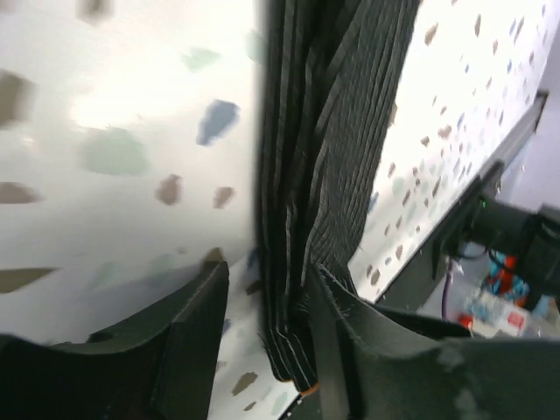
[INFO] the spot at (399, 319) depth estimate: 0.206 meters
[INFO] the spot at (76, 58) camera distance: 0.085 meters
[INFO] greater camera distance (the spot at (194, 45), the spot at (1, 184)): The spot at (194, 45)
